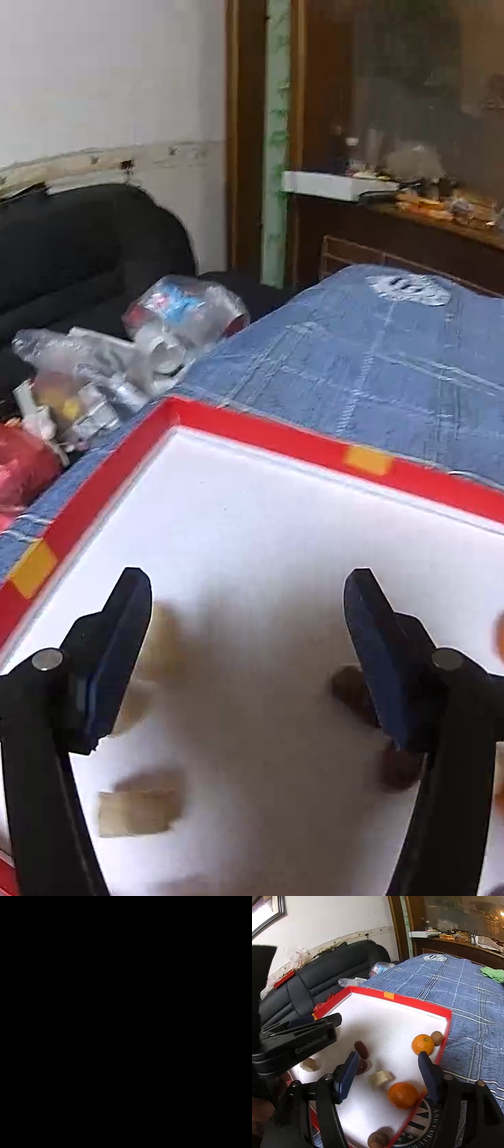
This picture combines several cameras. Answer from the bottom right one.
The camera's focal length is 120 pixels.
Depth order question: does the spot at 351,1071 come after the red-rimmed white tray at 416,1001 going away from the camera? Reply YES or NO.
NO.
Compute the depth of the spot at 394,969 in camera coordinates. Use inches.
Roughly 15.5 in from the viewpoint.
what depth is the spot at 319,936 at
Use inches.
Maybe 32.6 in.
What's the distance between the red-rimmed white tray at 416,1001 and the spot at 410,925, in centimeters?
Around 103.7 cm, point to point.
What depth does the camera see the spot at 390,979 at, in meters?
Close to 0.351 m.
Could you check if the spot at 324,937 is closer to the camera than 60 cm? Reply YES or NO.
NO.
